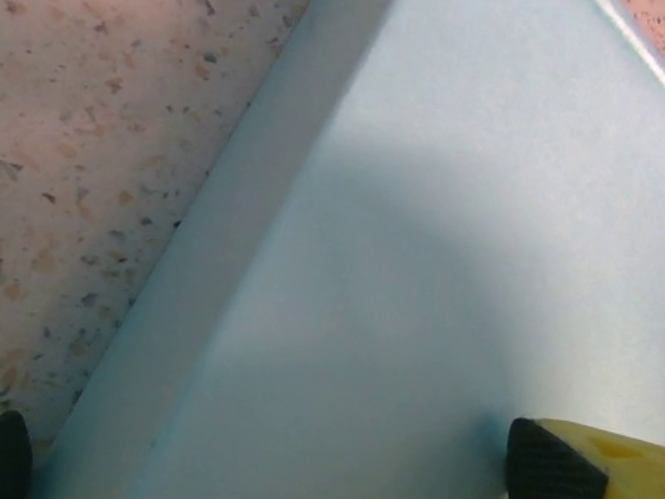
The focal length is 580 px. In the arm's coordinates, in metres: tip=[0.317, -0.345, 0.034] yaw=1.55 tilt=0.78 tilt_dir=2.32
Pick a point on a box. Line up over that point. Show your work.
Box: pixel (381, 326)
Going straight down, the gripper lands at: (269, 447)
Gap right in the image ≈ 0.008 m
Gap up in the image ≈ 0.020 m
Image right, in the arm's axes = (cos(yaw), sin(yaw)) = (cos(1.55), sin(1.55)) = (0.021, 1.000)
Image up, in the arm's axes = (-sin(yaw), cos(yaw)) = (-1.000, 0.021)
Move = gap right * image right + gap up * image up = 0.008 * (0.021, 1.000) + 0.020 * (-1.000, 0.021) = (-0.020, 0.008) m
Goal = tip + move = (0.317, -0.345) + (-0.020, 0.008) = (0.297, -0.337) m
Length of the move = sqrt((-0.020)^2 + 0.008^2) = 0.022 m
Lined up before the move (within 0.02 m)? 0.022 >= 0.02, so no
